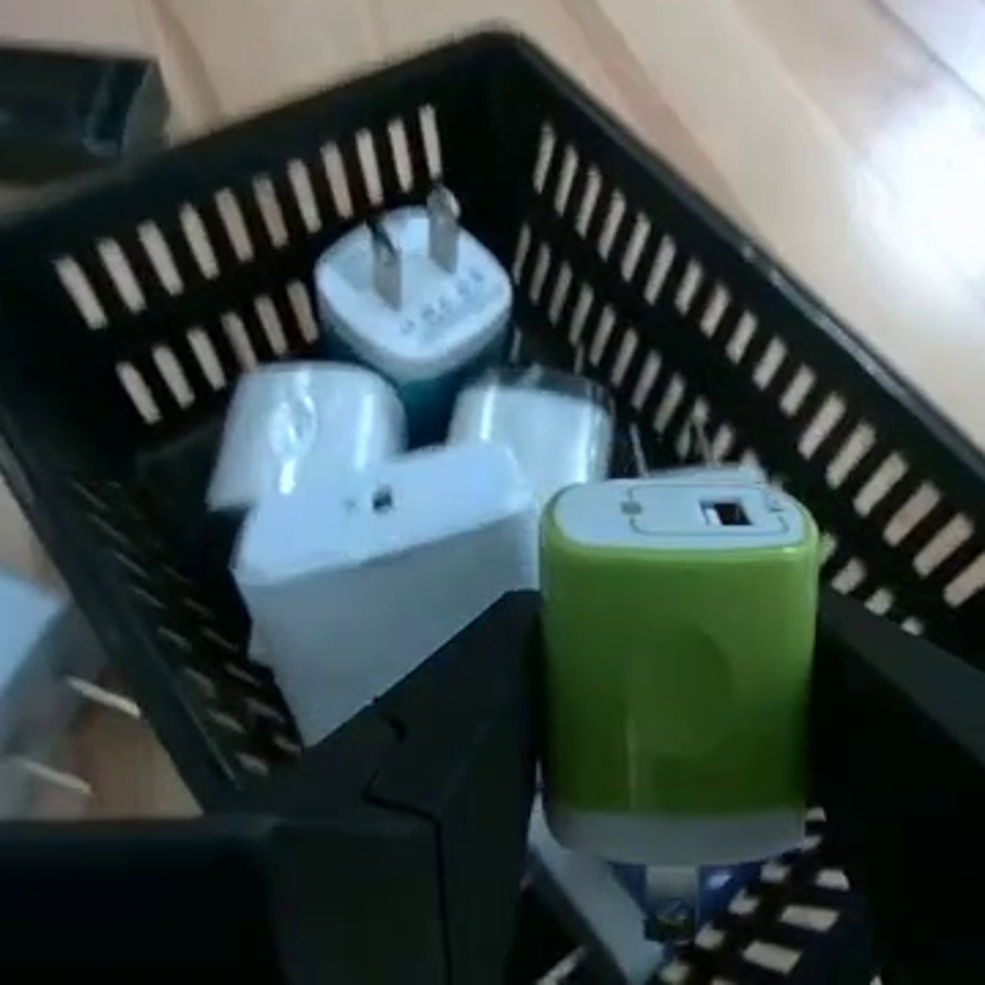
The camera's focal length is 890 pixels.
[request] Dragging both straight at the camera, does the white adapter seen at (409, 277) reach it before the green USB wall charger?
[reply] no
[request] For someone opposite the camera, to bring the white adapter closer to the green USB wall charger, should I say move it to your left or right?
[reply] left
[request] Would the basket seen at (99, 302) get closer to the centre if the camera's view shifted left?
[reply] yes
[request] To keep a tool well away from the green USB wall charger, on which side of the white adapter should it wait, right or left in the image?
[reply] left
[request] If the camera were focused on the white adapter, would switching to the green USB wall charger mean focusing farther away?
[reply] no
